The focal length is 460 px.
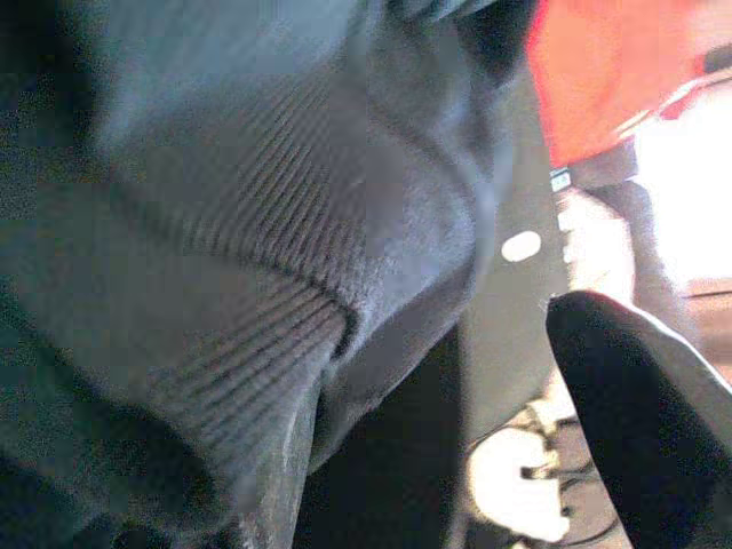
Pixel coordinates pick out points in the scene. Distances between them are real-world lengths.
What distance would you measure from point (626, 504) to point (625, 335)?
0.03 meters

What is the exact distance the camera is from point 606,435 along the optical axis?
0.08m

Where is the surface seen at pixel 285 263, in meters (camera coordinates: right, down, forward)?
(-0.011, -0.001, 0.062)

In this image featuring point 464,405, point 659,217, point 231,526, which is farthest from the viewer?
point 659,217

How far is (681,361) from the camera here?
6.9cm

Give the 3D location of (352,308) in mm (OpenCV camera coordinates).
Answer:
(-2, 6, 67)

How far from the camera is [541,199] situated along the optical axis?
0.40 metres

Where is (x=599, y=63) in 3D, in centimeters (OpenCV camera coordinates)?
(41.9, -36.8, 82.3)

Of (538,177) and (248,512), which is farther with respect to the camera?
(538,177)

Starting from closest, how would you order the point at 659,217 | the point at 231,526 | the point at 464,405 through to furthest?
the point at 231,526 < the point at 464,405 < the point at 659,217

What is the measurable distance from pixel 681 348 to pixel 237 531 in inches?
2.77

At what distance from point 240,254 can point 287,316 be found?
10 mm

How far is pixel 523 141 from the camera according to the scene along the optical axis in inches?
15.13

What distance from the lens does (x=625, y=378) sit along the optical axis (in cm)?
7.6

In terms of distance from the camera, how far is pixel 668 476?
0.07 metres

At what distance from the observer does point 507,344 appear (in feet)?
1.34

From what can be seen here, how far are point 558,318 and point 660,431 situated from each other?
31mm

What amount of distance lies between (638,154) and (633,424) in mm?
1071

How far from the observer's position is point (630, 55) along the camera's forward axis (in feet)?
2.71

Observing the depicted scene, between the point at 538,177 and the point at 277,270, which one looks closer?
the point at 277,270

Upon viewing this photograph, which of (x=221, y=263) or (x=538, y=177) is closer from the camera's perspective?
(x=221, y=263)

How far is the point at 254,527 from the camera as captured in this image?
6.0 cm
